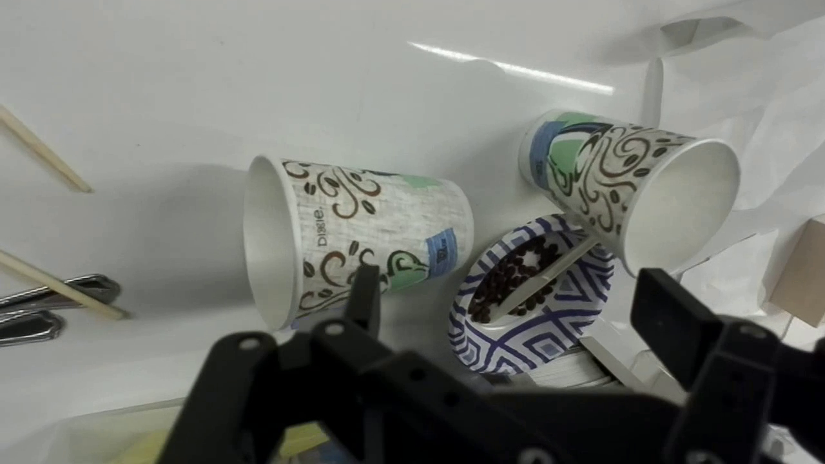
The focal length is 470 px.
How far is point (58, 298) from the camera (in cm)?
25.0
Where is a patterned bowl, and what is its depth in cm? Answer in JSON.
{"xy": [505, 347], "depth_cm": 40.8}
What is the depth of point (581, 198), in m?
0.281
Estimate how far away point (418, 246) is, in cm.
25.3
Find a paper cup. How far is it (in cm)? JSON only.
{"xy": [336, 218], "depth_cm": 22.2}
